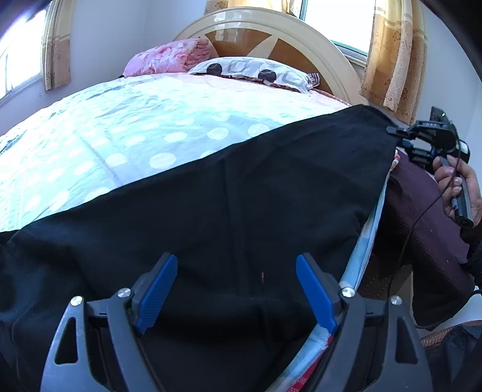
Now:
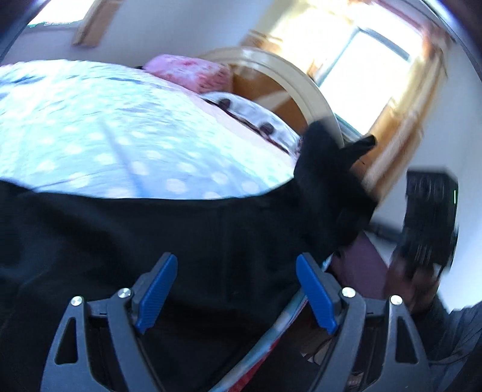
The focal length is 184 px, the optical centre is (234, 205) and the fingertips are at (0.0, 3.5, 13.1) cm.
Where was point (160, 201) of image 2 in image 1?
[138, 183]
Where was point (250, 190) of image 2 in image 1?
[258, 132]
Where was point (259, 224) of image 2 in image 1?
[279, 170]
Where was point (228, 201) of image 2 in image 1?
[228, 151]
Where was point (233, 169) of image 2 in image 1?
[234, 119]
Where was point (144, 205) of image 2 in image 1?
[119, 196]
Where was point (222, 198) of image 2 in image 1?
[218, 151]
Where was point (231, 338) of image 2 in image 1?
[256, 340]
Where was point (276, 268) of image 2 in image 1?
[317, 222]
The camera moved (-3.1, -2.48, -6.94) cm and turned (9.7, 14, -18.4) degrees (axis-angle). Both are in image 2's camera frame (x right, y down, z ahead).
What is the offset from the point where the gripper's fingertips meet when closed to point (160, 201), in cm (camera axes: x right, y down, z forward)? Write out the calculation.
Same point in image 1: (138, 183)
Lens distortion: large, but it mostly cancels out here
With the camera's turn undone = (138, 183) rotated by (-9.7, -14, 18.4) degrees = (84, 171)
Disparity in x = 84 − 160 = -76 px
Pixels from centre = 84 − 234 = -150 px
Depth = (focal length × move right − pixels from centre × move ahead) ÷ disparity = (184 × (-3.1) − (-150) × (-6.94)) ÷ (-76) = (-570.4 − 1041) ÷ (-76) = -1611.4 ÷ (-76) = 21.2 cm
Right of the camera ≈ -9.1 cm
Down from the camera ≈ -0.6 cm
From the fingertips = (right, down, depth) − fingertips = (-9.1, -0.6, 21.2) − (0.0, 3.5, 13.1) = (-9.1, -4.1, 8.1) cm
Between the fingers? no
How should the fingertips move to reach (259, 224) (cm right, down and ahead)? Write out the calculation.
Same point in image 1: (279, 170)
Lens distortion: small
With the camera's turn undone = (279, 170) rotated by (-9.7, -14, 18.4) degrees = (237, 210)
Disparity in x = 237 − 259 = -22 px
Pixels from centre = 237 − 234 = 3 px
Depth = (focal length × move right − pixels from centre × move ahead) ÷ disparity = (184 × (-3.1) − 3 × (-6.94)) ÷ (-22) = (-570.4 − (-20.82)) ÷ (-22) = -549.58 ÷ (-22) = 25.0 cm
Right of the camera = (x − centre x) × depth ÷ focal length = (259 − 234) × 25.0 ÷ 184 = 3.4 cm
Down from the camera = (y − centre y) × depth ÷ focal length = (224 − 205) × 25.0 ÷ 184 = 2.6 cm
From the fingertips = (right, down, depth) − fingertips = (3.4, 2.6, 25.0) − (0.0, 3.5, 13.1) = (3.4, -0.9, 11.9) cm
Between the fingers? no
